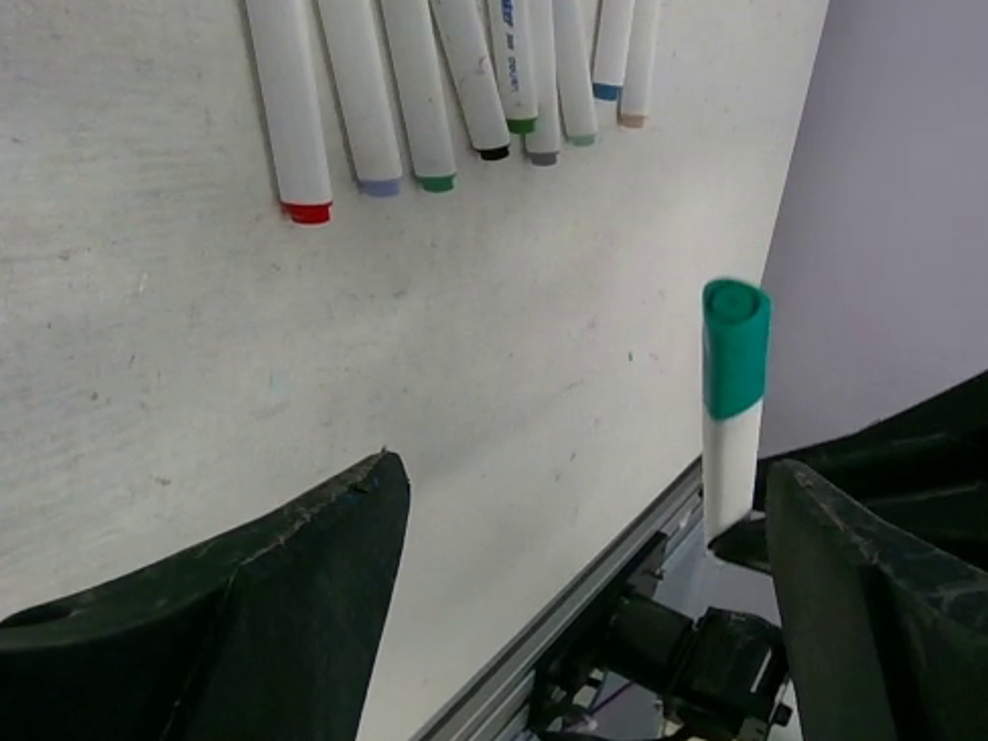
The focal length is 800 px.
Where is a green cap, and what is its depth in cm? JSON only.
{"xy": [737, 307], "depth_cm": 13.8}
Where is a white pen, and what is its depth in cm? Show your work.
Pixel: (287, 74)
Endpoints: (256, 60), (308, 51)
Size in the image = √((308 - 256)² + (60 - 51)²) = 53 px
Actual size ≈ 1.2 cm
Depth = focal length × actual size / size in the image = 800 × 1.2 / 53 = 18.1 cm
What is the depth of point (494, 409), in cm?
35.9
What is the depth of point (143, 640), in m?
0.069
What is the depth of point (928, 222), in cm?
69.2
